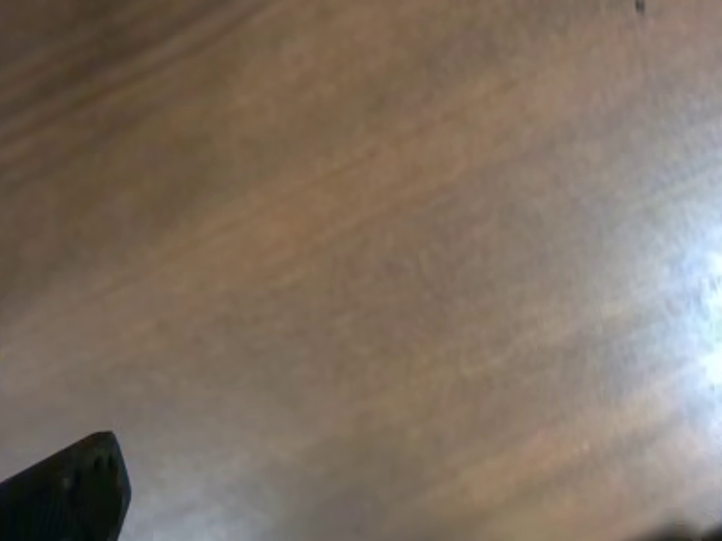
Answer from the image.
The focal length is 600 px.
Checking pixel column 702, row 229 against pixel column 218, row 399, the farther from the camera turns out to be pixel column 218, row 399.
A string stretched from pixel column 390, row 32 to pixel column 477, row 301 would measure 12.2 cm.
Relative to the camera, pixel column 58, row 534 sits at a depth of 8.6 cm.
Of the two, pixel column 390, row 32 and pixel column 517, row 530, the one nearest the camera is pixel column 390, row 32.
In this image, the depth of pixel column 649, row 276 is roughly 25.6 cm.
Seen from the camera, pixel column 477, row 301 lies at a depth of 26.8 cm.
